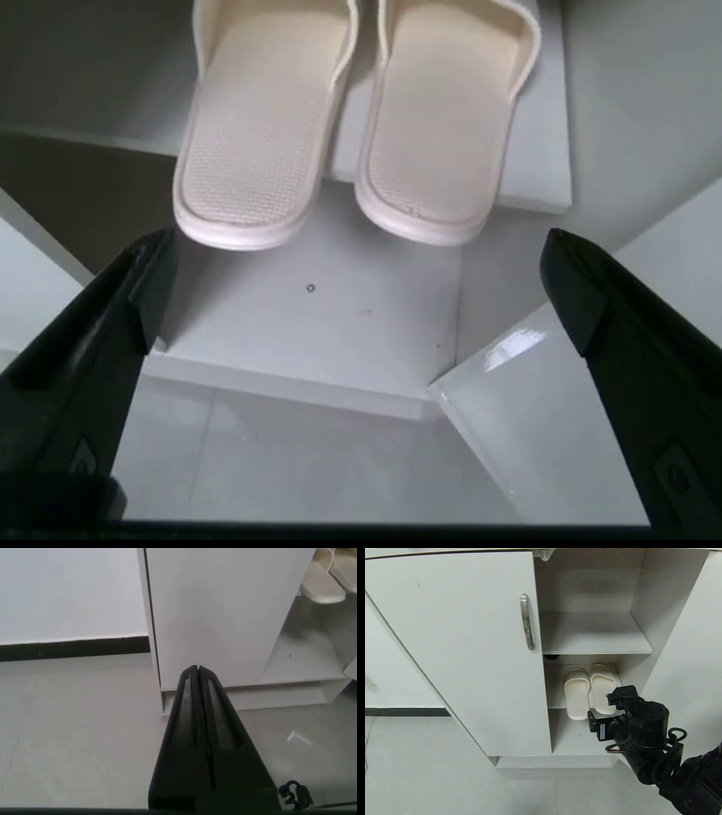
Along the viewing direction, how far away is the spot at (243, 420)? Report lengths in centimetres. 57.6 cm.
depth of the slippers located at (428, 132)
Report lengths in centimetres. 27.0 cm.
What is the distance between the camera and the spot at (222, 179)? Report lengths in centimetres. 24.9 cm.
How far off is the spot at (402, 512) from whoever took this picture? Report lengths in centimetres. 55.9 cm.
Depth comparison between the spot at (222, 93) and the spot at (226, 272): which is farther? The spot at (226, 272).
